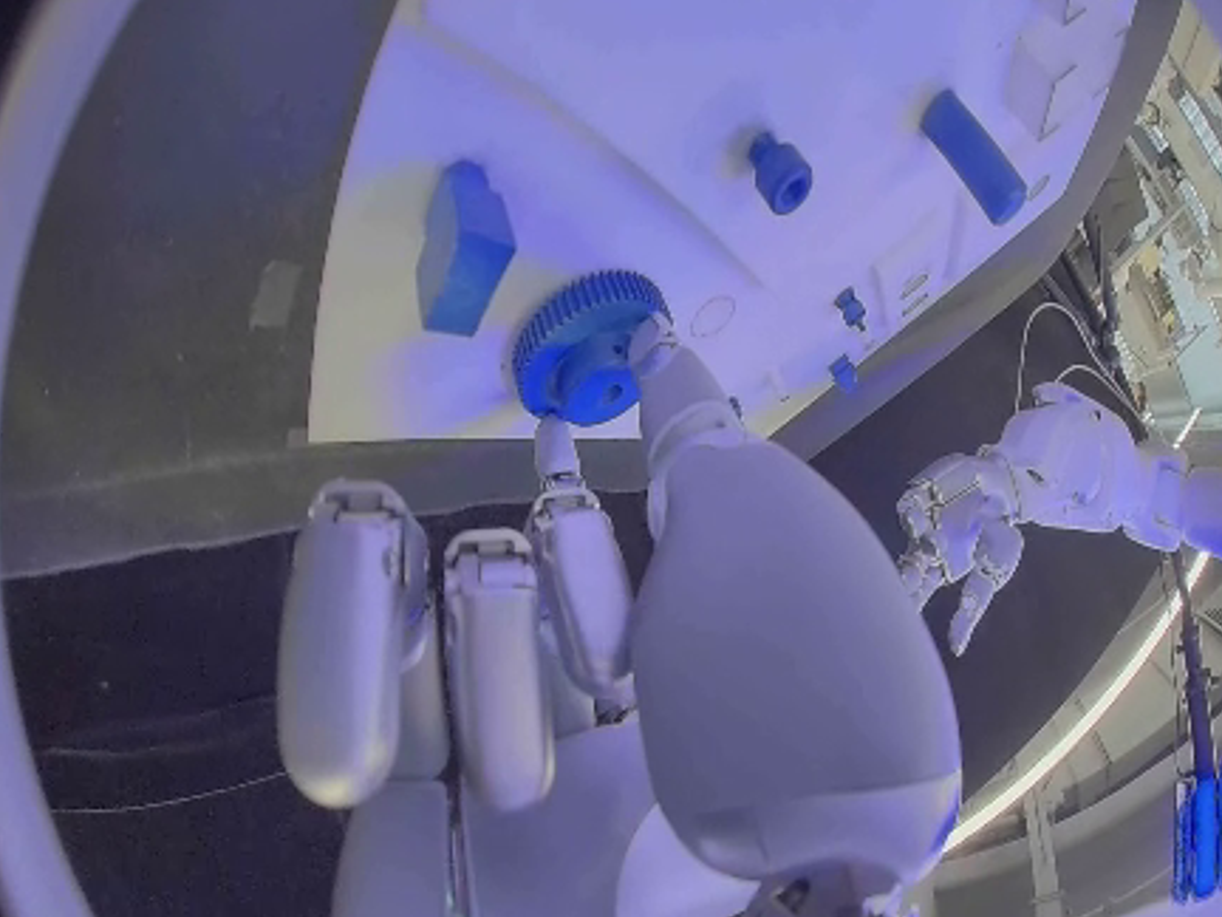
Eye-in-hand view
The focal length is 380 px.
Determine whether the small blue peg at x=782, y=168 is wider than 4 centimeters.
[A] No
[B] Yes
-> [A] No
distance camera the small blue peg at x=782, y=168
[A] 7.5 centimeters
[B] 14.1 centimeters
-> [A] 7.5 centimeters
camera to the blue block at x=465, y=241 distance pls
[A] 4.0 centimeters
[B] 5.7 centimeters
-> [B] 5.7 centimeters
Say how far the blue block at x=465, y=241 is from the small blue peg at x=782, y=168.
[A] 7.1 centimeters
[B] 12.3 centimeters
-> [A] 7.1 centimeters
